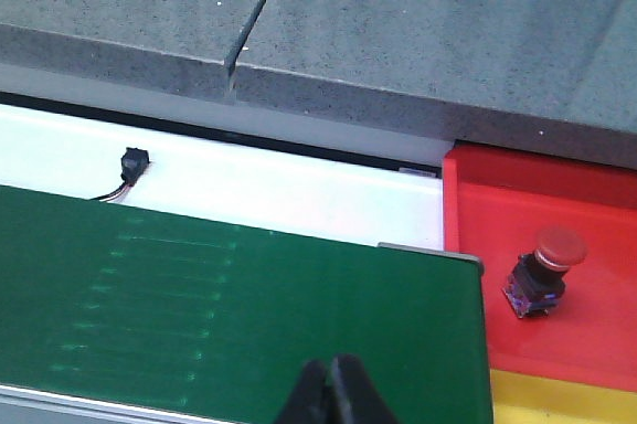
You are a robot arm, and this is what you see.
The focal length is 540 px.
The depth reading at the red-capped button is 39.0 centimeters.
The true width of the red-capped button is 3.5 centimeters.
